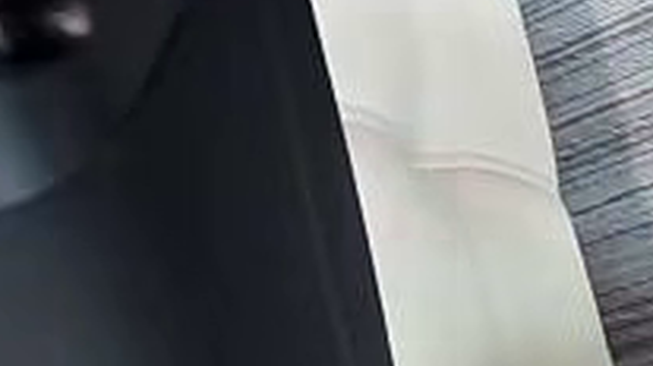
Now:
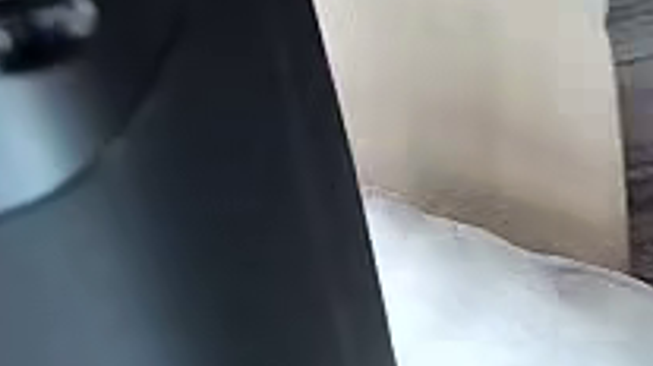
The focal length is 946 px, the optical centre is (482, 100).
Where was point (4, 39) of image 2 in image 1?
on the gripper
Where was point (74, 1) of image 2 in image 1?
on the gripper
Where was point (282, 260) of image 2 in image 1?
on the gripper
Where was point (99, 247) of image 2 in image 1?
on the gripper
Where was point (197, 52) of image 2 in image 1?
on the gripper
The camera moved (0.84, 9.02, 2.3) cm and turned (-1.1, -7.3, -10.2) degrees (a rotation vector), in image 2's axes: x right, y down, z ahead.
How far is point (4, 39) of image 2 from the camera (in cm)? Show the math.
Same point in image 1: it moves with the camera, so can't triangulate
Estimated depth ≈ 4.6 cm
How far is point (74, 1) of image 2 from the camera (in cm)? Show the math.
Same point in image 1: it moves with the camera, so can't triangulate
Estimated depth ≈ 4.8 cm
